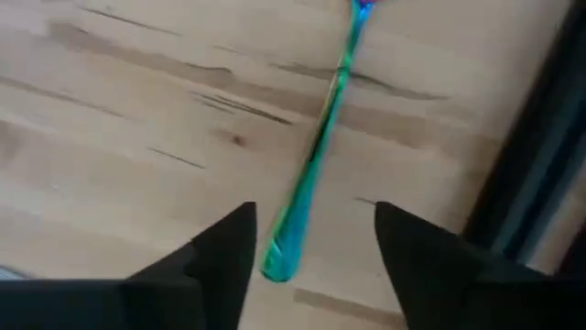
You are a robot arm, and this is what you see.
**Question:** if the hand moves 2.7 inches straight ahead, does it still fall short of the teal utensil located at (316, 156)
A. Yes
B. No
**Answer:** B

